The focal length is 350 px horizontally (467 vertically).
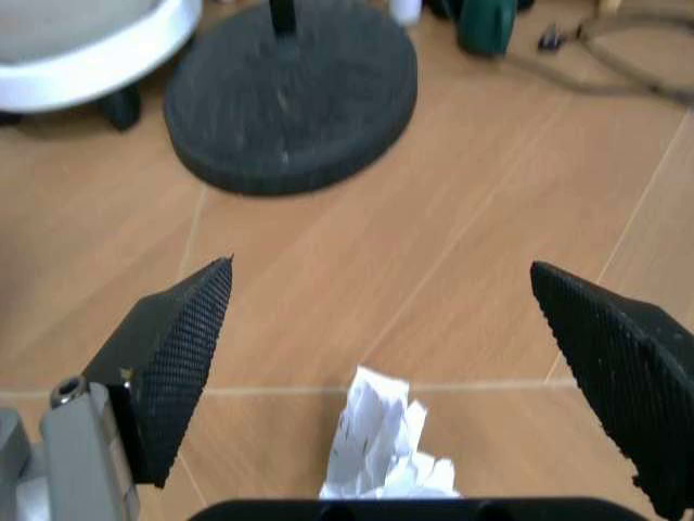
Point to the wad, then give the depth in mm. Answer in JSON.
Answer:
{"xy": [382, 454], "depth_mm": 245}

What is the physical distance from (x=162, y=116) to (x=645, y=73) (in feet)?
2.632

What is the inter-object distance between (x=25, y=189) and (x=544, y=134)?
778 mm

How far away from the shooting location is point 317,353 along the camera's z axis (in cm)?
37.0

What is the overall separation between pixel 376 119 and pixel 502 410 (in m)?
0.317

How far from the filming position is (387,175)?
1.605 feet

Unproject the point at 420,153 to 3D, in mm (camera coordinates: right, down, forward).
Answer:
(108, -117, 506)

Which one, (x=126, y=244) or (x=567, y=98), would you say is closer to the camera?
(x=126, y=244)

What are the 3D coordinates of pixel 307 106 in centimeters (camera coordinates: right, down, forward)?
(-5.4, -16.3, 49.0)

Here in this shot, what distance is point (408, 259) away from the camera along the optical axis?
1.378 feet

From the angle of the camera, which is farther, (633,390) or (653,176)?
(653,176)

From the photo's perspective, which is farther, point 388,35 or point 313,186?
point 388,35

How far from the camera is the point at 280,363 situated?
367 millimetres

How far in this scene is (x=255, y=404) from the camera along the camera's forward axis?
1.139 ft

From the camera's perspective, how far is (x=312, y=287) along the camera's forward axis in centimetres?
41.0

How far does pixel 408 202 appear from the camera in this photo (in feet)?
1.520

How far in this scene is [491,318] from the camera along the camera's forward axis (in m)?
0.377

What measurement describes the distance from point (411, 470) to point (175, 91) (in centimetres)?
53.6
